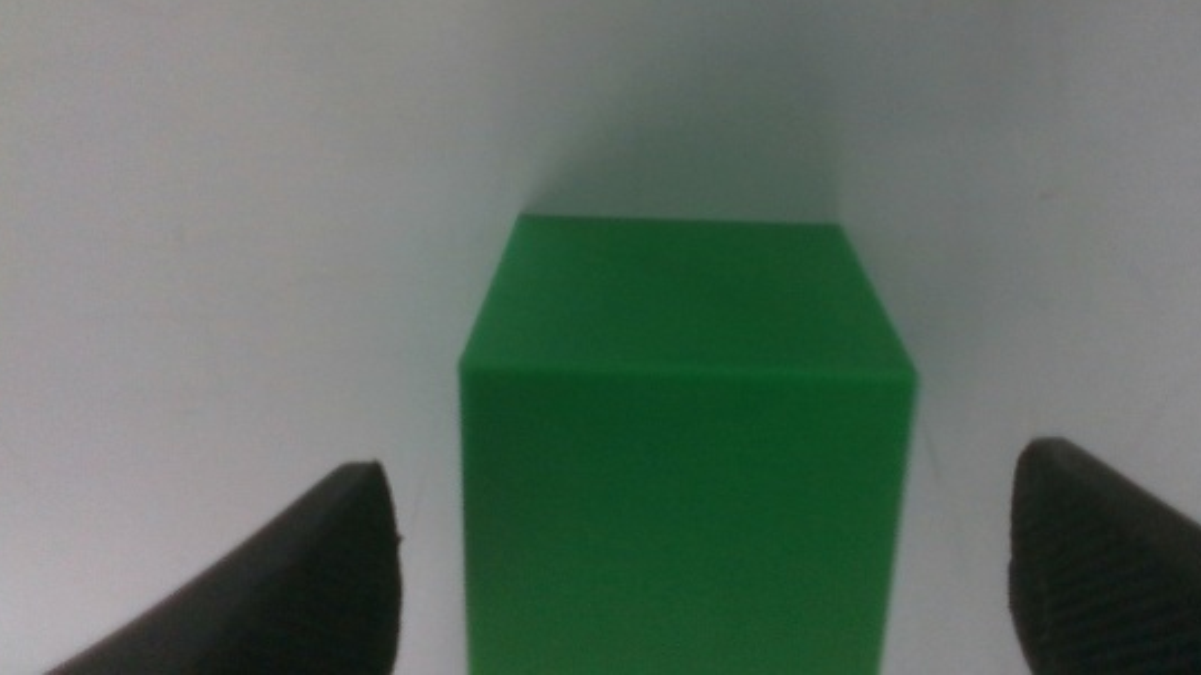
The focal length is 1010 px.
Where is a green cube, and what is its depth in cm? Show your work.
Pixel: (685, 442)
Endpoints: (462, 425), (910, 425)
Size in the image = 910 − 462 = 448 px
True size ≈ 5.3 cm
Depth = focal length × true size / size in the image = 1010 × 5.3 / 448 = 11.9 cm
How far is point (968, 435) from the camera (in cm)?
16.8
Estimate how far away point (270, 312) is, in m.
0.157
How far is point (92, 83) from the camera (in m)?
0.144
